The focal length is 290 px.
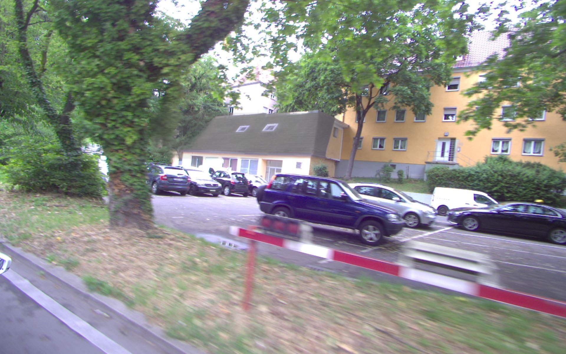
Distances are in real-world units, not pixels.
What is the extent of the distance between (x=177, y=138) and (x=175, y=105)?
1686 inches

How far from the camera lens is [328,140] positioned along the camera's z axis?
29.7 metres

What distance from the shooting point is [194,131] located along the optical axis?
41.7 m

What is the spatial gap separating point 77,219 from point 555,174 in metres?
24.9

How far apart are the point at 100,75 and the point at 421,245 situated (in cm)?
847

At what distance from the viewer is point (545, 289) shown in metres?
5.50

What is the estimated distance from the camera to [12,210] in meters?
6.13

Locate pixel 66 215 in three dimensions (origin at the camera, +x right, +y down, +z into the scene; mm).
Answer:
(-4406, 601, 5887)

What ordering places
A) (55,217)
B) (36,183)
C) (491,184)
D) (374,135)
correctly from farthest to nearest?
1. (374,135)
2. (491,184)
3. (36,183)
4. (55,217)

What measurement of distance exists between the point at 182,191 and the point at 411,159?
2211 cm

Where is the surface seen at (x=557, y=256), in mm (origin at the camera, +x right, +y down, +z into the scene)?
(8408, 2114, 8947)

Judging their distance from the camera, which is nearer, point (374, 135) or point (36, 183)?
point (36, 183)

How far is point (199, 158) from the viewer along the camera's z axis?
41.4 m

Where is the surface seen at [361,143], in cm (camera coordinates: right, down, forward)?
(825, -423, 3114)

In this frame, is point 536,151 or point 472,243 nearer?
point 472,243

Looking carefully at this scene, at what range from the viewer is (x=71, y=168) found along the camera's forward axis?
800 cm

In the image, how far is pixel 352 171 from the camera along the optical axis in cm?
2746

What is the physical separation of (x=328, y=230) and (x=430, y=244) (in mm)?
3057

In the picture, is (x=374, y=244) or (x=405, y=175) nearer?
(x=374, y=244)

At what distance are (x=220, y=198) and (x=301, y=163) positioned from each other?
1287cm

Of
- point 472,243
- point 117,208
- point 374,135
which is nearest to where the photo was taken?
point 117,208

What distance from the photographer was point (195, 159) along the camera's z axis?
42270 millimetres

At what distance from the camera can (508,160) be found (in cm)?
2075
